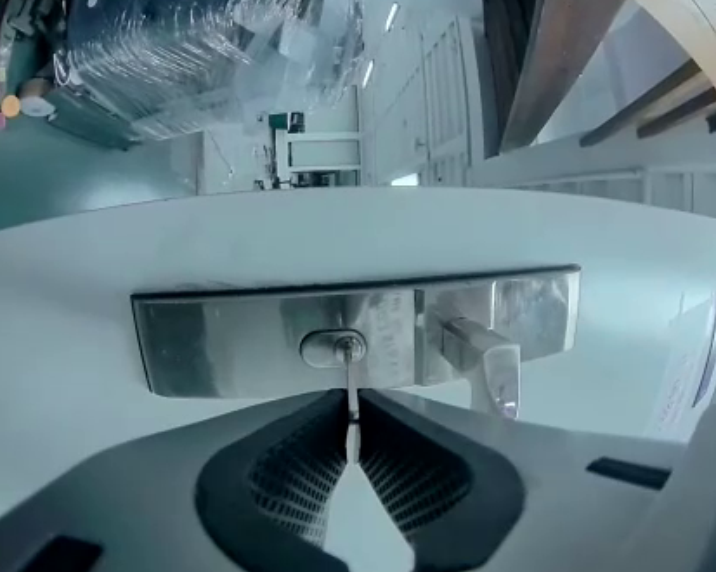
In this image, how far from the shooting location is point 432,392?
0.174m

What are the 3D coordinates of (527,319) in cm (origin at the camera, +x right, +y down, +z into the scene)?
(12.5, 2.7, 17.6)

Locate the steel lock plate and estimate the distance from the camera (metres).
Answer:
(229, 344), 0.147 metres

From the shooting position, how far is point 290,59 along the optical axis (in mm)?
510

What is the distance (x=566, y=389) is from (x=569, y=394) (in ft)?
0.038

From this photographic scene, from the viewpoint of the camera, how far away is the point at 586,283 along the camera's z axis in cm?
18.9

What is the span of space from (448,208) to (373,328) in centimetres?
8.8

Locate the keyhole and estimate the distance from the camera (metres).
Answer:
(345, 347), 0.152 metres

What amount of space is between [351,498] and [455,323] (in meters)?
0.176

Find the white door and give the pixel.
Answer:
(18, 323)

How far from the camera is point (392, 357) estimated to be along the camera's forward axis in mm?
161

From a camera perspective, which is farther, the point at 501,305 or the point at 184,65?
the point at 184,65

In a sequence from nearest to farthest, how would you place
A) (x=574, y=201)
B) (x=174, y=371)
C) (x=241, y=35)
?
(x=174, y=371) → (x=574, y=201) → (x=241, y=35)

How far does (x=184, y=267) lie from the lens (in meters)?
0.140

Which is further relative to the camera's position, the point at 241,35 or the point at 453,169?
the point at 453,169

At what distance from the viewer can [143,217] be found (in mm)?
129

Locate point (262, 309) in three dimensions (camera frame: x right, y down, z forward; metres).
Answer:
(-0.055, 0.014, 0.147)

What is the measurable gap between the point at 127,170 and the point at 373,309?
1529 mm

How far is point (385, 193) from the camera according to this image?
0.490ft

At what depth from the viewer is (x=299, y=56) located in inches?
19.87
